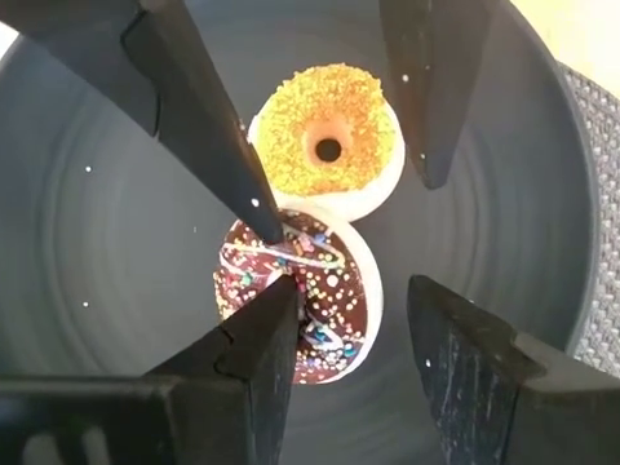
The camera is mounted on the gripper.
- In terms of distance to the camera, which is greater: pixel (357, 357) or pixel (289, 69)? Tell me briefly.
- pixel (289, 69)
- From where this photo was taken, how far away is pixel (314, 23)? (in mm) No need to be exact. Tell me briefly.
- 144 mm.
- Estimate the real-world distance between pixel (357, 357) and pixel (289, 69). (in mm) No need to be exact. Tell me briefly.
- I'd say 104 mm.
